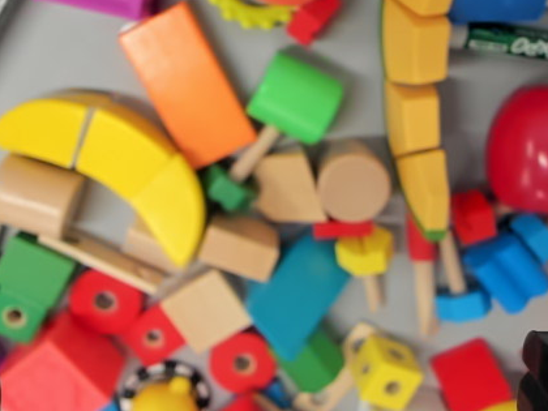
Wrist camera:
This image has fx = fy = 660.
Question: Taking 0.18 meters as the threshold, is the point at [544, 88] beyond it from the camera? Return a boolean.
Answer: true

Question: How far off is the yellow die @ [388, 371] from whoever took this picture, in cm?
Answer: 43 centimeters

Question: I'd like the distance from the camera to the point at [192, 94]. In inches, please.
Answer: 15 inches

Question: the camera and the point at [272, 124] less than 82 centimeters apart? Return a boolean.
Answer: true

